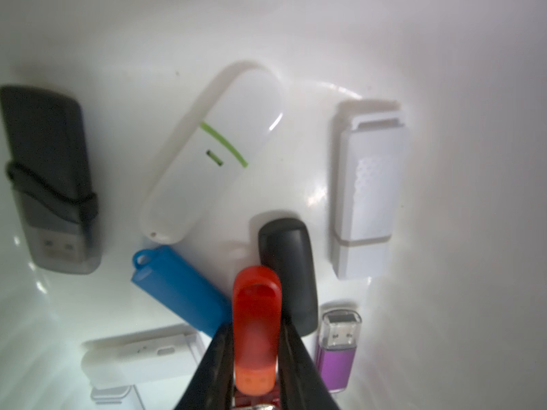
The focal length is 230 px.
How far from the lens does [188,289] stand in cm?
8.7

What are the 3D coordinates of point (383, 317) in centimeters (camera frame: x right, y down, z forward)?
(5.4, 5.2, 11.8)

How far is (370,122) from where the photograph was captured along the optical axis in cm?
7.1

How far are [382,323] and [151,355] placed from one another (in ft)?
0.368

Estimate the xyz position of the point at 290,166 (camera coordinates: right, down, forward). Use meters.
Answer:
(0.005, -0.012, 0.076)

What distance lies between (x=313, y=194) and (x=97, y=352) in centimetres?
12.4

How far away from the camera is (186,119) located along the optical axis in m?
0.066

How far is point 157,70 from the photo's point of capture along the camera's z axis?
59mm

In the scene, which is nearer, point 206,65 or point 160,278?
point 206,65

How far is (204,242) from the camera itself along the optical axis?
0.087 m

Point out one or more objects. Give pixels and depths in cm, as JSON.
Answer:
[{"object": "box floor", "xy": [309, 157], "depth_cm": 7.6}, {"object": "red-orange usb flash drive", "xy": [255, 311], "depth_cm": 8.3}]

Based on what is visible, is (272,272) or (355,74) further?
(272,272)

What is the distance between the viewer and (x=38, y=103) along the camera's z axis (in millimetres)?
53

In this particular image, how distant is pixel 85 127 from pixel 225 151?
0.042 metres

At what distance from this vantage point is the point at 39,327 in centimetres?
9.5

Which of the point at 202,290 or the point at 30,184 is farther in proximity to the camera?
the point at 202,290

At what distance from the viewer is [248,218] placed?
8.4cm

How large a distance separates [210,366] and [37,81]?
9.0 centimetres
